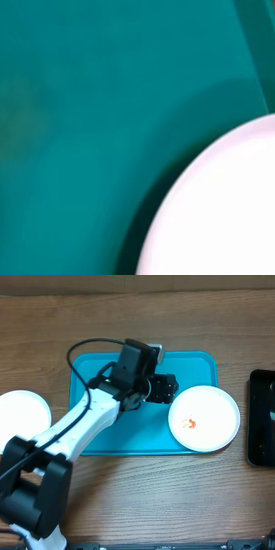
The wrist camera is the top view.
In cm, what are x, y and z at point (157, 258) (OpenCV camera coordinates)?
(0.9, 5.3, 18.3)

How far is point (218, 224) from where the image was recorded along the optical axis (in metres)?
0.21

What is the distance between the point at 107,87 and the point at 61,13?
4.1 centimetres

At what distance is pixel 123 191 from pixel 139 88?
52 millimetres

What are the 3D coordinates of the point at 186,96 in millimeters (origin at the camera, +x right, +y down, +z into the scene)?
(26, -21, 222)

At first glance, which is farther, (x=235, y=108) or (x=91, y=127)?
(x=235, y=108)

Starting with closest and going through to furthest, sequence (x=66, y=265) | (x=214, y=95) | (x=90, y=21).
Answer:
1. (x=66, y=265)
2. (x=90, y=21)
3. (x=214, y=95)

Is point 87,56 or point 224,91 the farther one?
point 224,91

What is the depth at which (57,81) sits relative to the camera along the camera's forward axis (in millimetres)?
196

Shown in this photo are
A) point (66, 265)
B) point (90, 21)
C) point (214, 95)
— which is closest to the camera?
point (66, 265)

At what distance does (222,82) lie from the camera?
232 millimetres

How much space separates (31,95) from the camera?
19.0cm

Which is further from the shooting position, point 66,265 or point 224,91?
point 224,91

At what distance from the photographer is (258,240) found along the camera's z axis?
215mm

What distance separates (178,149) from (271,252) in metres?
0.07

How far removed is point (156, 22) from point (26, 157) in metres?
0.10

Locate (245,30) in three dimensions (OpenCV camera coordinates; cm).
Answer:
(6.2, -6.1, 24.2)

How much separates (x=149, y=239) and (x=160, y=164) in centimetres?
4.5

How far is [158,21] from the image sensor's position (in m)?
0.22

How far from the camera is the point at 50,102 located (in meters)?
0.19

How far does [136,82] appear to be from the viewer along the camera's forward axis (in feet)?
0.69

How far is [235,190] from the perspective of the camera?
210 mm

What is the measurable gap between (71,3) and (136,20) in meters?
0.03
